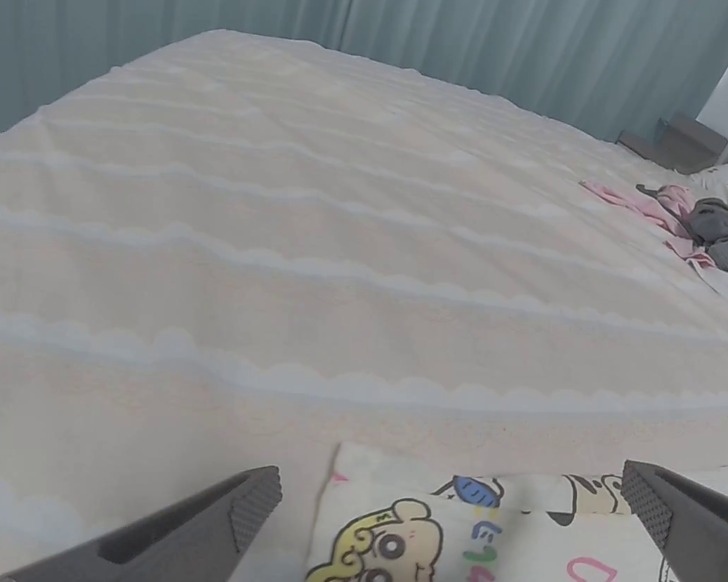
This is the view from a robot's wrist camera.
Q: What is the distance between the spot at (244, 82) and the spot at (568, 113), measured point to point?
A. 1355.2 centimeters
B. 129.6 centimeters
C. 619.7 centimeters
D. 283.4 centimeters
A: B. 129.6 centimeters
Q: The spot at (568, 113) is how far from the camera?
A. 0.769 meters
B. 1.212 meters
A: B. 1.212 meters
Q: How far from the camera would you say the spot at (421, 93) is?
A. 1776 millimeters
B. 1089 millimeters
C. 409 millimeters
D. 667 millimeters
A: D. 667 millimeters
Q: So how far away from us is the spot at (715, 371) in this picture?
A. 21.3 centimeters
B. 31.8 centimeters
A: A. 21.3 centimeters
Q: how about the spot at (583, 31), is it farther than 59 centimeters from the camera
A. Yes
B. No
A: A. Yes
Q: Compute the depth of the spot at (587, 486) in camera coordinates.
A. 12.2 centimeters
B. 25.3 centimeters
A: A. 12.2 centimeters
